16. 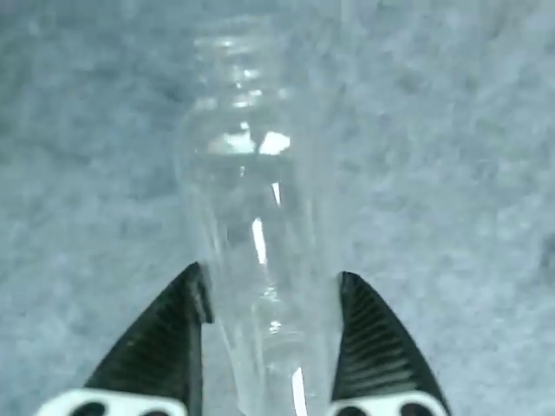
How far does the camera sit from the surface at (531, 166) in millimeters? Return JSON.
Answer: {"estimate_mm": 141}
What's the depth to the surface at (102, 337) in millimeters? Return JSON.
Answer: {"estimate_mm": 169}
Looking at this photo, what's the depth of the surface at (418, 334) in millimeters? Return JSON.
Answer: {"estimate_mm": 168}
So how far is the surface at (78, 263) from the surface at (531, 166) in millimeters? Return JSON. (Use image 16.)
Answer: {"estimate_mm": 175}
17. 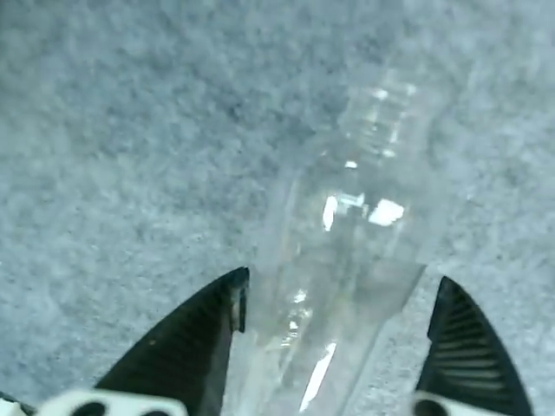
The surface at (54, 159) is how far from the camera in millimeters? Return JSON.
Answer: {"estimate_mm": 122}
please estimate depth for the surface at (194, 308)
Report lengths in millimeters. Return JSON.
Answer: {"estimate_mm": 102}
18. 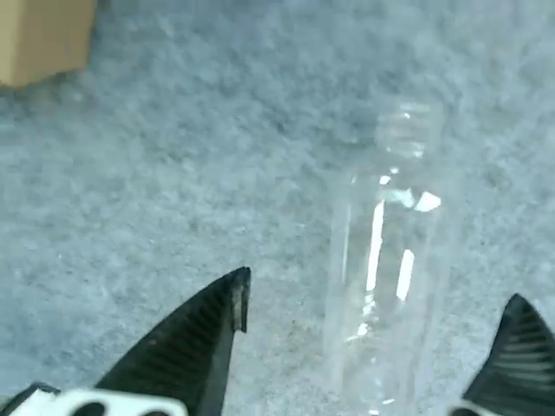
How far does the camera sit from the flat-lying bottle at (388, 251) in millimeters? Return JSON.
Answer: {"estimate_mm": 160}
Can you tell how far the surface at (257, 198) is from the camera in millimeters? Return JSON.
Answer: {"estimate_mm": 152}
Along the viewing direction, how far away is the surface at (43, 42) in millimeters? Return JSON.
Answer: {"estimate_mm": 105}
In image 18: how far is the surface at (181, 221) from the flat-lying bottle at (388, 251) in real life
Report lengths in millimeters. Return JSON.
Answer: {"estimate_mm": 85}
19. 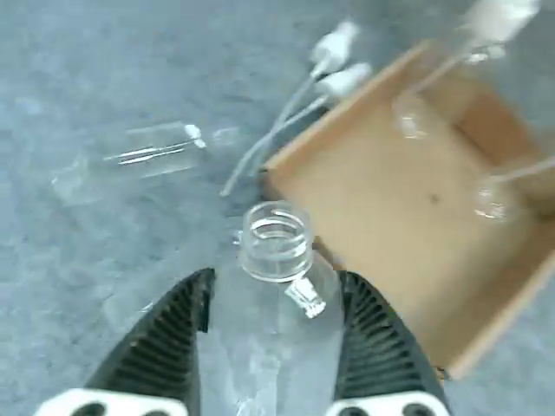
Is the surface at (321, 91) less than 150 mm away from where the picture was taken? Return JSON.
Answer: {"estimate": false}
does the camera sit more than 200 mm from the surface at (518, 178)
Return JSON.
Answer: {"estimate": true}
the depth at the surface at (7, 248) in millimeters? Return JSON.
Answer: {"estimate_mm": 234}
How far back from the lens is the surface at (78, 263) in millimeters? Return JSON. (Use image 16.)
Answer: {"estimate_mm": 156}
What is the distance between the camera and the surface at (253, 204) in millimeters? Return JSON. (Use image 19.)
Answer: {"estimate_mm": 257}
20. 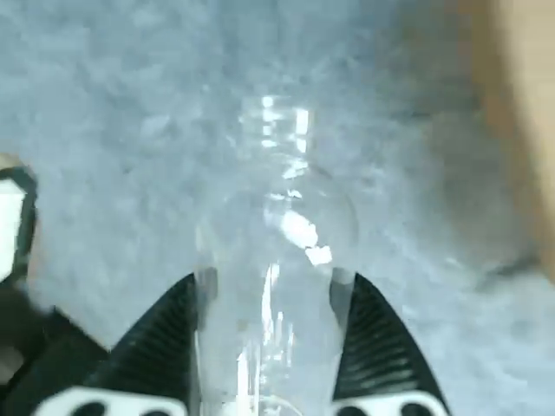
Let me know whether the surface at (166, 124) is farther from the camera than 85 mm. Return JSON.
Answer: {"estimate": true}
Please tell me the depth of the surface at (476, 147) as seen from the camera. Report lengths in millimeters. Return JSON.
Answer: {"estimate_mm": 163}
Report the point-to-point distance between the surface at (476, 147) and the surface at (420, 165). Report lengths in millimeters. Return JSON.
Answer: {"estimate_mm": 23}
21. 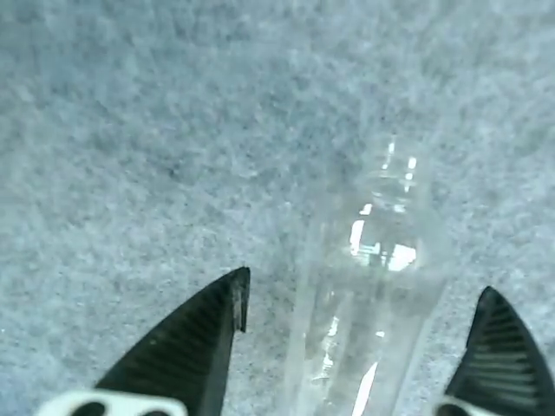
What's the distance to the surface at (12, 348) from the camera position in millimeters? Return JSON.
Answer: {"estimate_mm": 168}
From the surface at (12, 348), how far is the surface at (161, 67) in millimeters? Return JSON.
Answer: {"estimate_mm": 142}
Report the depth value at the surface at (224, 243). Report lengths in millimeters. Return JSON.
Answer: {"estimate_mm": 136}
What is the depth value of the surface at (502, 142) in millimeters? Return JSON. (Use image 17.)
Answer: {"estimate_mm": 104}
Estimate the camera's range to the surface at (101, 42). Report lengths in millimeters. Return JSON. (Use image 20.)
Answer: {"estimate_mm": 146}
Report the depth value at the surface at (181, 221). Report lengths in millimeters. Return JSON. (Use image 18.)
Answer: {"estimate_mm": 158}
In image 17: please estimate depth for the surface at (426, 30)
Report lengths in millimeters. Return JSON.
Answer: {"estimate_mm": 93}
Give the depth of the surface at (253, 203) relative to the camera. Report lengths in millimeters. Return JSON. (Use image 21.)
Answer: {"estimate_mm": 128}
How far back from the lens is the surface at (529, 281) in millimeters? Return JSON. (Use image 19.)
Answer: {"estimate_mm": 224}
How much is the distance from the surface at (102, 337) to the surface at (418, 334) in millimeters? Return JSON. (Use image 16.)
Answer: {"estimate_mm": 136}
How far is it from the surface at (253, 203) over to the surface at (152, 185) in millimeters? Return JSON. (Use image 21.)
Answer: {"estimate_mm": 34}
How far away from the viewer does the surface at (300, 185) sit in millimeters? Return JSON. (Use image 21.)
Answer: {"estimate_mm": 124}
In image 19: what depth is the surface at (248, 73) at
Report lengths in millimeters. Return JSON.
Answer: {"estimate_mm": 285}
